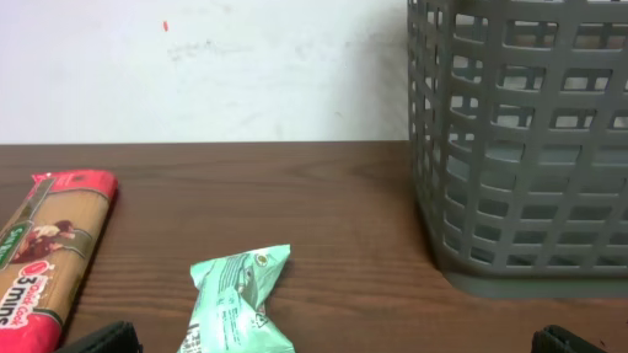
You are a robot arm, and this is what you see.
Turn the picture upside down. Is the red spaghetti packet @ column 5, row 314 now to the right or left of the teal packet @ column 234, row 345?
Right
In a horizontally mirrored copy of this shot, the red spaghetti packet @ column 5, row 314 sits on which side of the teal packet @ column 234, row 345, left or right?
Right
